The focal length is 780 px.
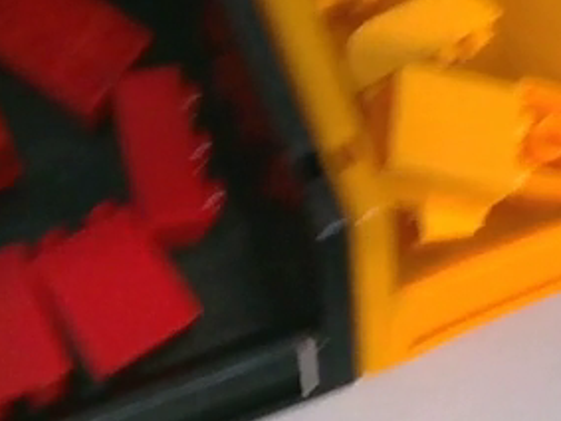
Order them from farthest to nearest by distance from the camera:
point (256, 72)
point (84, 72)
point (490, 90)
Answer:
point (84, 72), point (490, 90), point (256, 72)

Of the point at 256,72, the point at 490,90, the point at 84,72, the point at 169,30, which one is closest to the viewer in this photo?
the point at 256,72

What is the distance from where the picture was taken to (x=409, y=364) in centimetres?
26.6

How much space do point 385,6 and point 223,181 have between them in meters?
0.094

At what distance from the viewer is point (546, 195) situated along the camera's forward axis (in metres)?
0.254

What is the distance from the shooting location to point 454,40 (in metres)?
0.263

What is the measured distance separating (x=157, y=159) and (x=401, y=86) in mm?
74

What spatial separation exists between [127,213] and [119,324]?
3.2 cm

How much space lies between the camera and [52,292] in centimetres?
22.0

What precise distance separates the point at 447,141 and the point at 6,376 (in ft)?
0.442

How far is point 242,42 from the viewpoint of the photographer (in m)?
0.202

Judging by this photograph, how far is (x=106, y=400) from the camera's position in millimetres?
211

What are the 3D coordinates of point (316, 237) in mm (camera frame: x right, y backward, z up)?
(9, -194, -7)

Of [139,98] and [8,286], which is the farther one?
[139,98]

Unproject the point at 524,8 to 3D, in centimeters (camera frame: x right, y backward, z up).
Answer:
(8.9, -28.0, 7.3)

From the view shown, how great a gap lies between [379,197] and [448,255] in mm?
53

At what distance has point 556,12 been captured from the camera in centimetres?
26.5

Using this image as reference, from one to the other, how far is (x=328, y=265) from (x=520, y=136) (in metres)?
0.072

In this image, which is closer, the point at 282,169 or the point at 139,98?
the point at 282,169

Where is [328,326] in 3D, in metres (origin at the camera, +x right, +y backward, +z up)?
(0.013, -0.213, -0.032)

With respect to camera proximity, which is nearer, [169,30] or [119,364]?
[119,364]

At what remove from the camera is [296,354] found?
21.8 cm

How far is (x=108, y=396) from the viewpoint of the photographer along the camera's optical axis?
21.3cm
